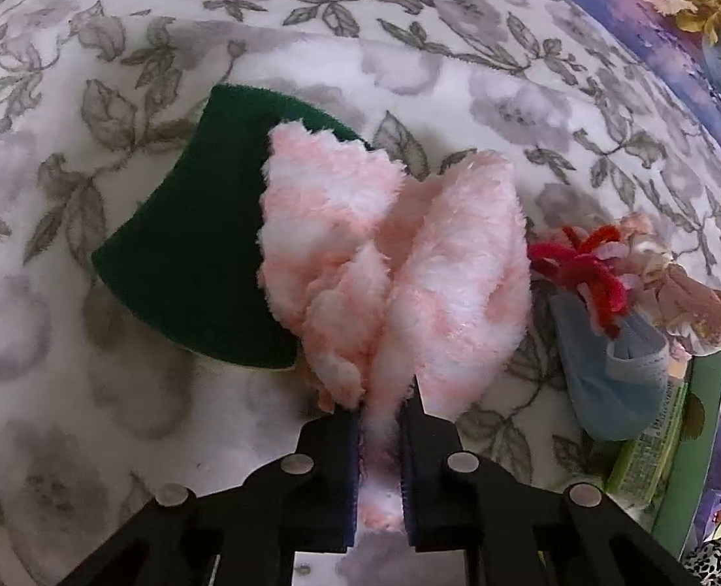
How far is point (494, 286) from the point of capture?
13.0 centimetres

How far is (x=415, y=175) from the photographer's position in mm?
181

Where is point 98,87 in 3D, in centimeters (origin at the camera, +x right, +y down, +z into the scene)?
(-13.3, -10.2, 15.0)

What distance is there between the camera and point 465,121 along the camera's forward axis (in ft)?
0.650

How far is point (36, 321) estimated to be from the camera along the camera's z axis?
12.2cm

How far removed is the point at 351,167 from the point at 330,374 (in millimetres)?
67

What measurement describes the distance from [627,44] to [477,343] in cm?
41.1

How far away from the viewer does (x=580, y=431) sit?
17.0cm

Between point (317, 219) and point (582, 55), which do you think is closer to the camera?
point (317, 219)

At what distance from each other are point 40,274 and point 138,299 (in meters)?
0.066

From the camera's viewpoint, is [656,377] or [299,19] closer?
[656,377]

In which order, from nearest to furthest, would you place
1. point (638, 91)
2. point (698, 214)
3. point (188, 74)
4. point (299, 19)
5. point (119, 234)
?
point (119, 234), point (188, 74), point (299, 19), point (698, 214), point (638, 91)

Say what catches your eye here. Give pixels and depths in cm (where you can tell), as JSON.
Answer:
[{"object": "floral blanket", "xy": [15, 162]}, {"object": "dark green sponge", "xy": [191, 234], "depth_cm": 11.7}, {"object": "fluffy pink-and-white cloth", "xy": [407, 279], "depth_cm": 11.6}]

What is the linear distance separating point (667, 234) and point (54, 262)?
14.21 inches

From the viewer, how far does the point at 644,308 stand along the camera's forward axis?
0.138m

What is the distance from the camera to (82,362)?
12.5cm

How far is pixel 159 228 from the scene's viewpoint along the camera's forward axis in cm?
11.5

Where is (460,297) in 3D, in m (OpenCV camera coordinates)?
(0.031, 0.001, 0.120)
